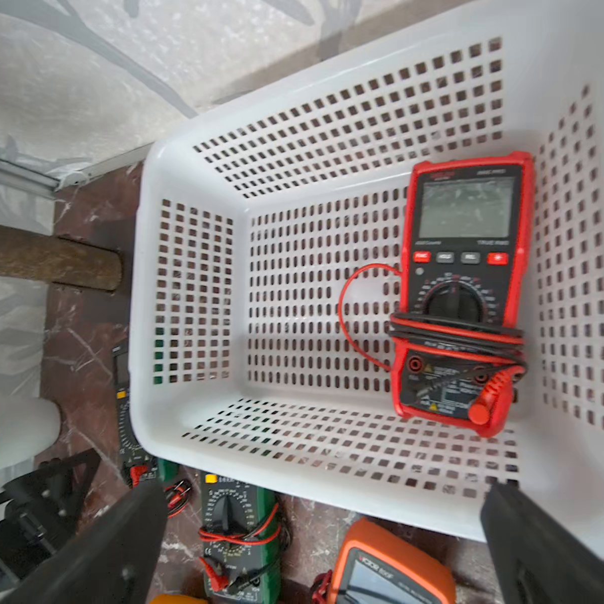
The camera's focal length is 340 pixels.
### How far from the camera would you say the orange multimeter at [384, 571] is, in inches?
About 9.4 in

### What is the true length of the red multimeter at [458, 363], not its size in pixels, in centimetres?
About 16.4 cm

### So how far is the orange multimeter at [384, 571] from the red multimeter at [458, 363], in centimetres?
About 14.9 cm

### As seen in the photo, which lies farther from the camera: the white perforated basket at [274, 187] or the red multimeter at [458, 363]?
The white perforated basket

